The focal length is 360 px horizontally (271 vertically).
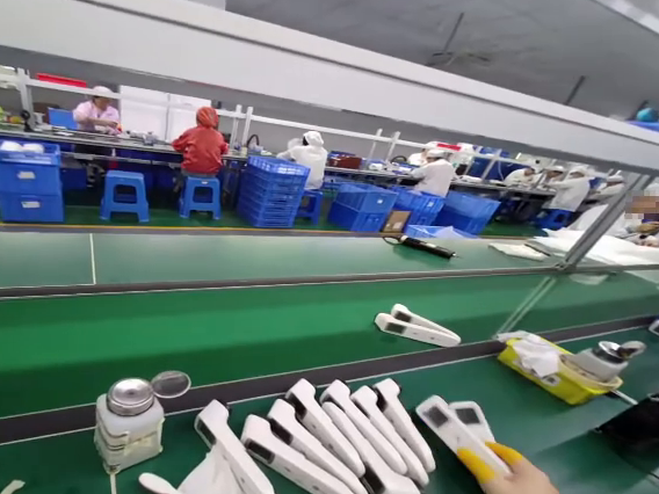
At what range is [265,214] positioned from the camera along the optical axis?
11.948ft

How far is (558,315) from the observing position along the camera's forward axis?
1.72 m

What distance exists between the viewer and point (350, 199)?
402.8 centimetres

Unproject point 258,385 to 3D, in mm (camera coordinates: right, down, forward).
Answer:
(-91, 238, 442)

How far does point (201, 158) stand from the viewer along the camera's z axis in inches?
126.00

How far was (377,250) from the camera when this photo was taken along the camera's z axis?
1490 mm

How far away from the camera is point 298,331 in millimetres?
648

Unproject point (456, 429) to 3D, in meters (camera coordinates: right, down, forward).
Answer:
(0.152, 0.297, 0.458)

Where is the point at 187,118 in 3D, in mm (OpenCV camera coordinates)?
(-1825, -2164, 4565)

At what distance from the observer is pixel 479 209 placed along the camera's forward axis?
210.51 inches

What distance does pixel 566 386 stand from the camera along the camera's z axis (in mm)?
647

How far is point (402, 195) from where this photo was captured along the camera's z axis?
4.58 meters
